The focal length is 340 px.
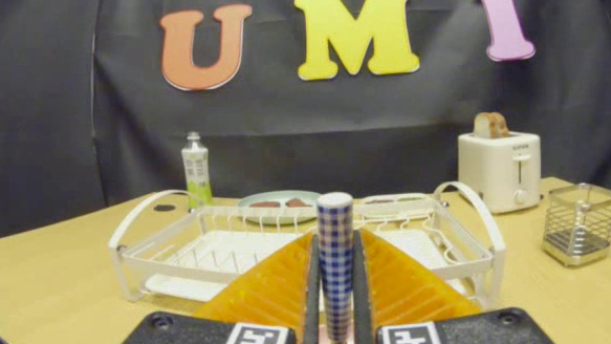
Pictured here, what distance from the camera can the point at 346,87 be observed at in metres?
0.880

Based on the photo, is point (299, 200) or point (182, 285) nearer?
point (182, 285)

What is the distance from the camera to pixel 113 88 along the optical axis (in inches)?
37.47

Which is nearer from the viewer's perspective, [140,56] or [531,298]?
[531,298]

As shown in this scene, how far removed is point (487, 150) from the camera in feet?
1.866

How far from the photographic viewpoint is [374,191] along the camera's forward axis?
0.894 meters

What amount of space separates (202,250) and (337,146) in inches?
20.53

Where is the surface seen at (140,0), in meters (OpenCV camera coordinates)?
(-0.591, -0.626, 0.914)

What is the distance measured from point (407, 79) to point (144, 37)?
0.844m

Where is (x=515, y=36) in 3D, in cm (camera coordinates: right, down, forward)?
(61.2, -42.3, 76.6)

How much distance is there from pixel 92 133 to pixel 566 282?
1257 millimetres

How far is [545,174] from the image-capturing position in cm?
80.9

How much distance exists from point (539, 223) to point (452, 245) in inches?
7.58

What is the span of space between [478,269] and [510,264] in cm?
15.8

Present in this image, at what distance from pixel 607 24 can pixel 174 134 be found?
1.462 meters

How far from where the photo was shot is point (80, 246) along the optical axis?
453mm

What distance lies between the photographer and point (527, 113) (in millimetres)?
799

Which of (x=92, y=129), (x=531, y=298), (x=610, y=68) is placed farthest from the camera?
(x=92, y=129)

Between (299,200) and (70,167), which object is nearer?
(299,200)

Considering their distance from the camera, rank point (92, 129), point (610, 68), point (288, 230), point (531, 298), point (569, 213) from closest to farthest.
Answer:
point (531, 298)
point (569, 213)
point (288, 230)
point (610, 68)
point (92, 129)

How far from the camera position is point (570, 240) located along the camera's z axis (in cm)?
31.3

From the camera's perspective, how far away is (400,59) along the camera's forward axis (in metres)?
0.846

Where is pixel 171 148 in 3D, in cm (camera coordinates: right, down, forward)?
(-40.8, -6.5, 97.3)
